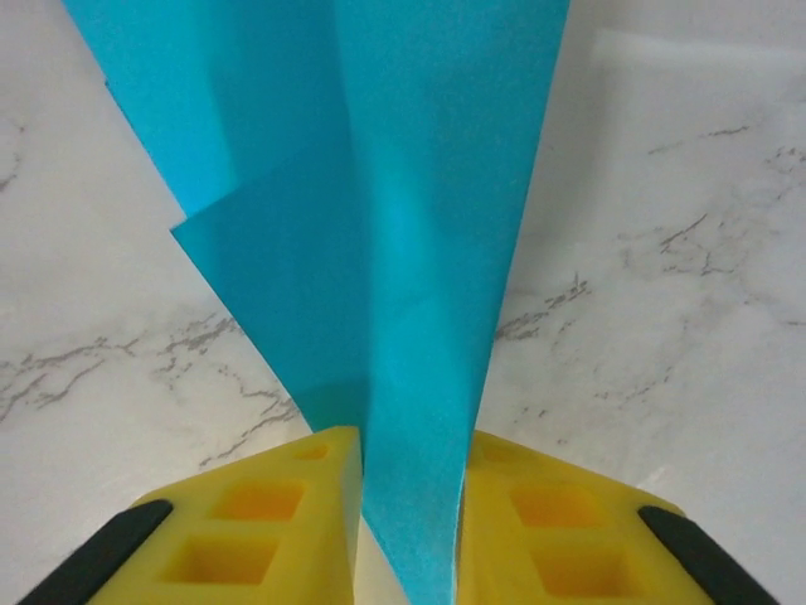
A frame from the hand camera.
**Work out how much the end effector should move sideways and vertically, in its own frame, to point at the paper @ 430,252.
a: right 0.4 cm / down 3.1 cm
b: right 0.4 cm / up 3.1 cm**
b: right 0.4 cm / up 3.1 cm

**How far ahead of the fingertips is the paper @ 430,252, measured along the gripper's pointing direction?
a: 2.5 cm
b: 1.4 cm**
a: 2.5 cm

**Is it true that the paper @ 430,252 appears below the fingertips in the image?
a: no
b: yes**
a: no

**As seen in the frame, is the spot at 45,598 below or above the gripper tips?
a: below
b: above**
a: below

